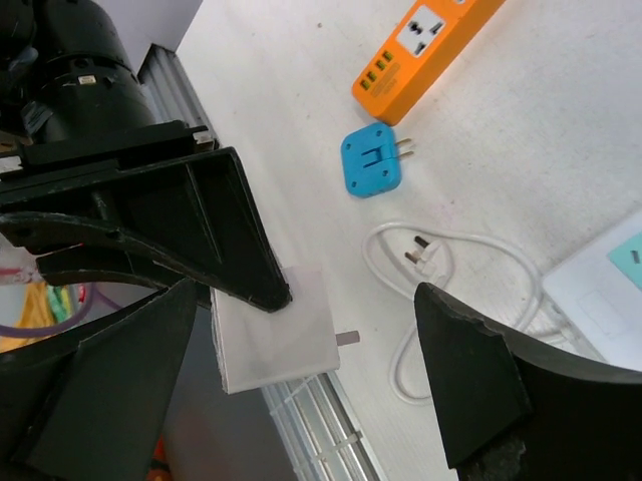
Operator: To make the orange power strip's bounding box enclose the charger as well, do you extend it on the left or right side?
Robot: left
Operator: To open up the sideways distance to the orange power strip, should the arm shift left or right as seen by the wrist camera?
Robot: left
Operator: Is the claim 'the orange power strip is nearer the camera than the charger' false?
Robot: yes
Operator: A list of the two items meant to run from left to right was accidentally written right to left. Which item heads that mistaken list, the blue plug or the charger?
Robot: the blue plug
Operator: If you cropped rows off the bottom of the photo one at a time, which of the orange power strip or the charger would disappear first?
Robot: the charger
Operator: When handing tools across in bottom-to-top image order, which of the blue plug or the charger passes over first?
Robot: the charger
